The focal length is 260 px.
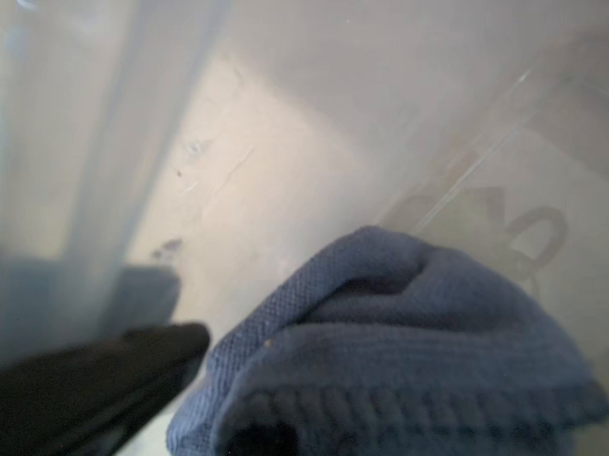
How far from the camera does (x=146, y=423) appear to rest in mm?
78

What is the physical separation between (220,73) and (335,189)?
0.09 m

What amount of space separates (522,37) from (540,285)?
3.08 inches

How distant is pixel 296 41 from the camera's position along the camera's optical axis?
12.0 centimetres

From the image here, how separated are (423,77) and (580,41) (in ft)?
0.14

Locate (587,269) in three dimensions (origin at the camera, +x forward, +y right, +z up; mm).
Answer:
(89, 90, -12)

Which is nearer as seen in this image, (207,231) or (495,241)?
(495,241)

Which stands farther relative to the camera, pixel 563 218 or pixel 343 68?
pixel 343 68

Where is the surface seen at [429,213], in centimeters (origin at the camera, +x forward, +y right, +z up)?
(10.3, 4.8, 0.5)

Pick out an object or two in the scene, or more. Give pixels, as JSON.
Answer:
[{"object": "grey-blue cloth", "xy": [381, 335]}]

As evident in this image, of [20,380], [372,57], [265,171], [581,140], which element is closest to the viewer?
[20,380]

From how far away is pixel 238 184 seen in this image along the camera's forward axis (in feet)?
0.45

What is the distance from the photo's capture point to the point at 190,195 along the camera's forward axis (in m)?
0.15

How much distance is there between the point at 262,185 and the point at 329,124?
4.3 cm

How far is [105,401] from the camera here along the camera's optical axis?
5.3 centimetres

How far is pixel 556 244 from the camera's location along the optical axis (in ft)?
0.30

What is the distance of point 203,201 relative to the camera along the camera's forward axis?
147 mm

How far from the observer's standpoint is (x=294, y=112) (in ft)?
0.40
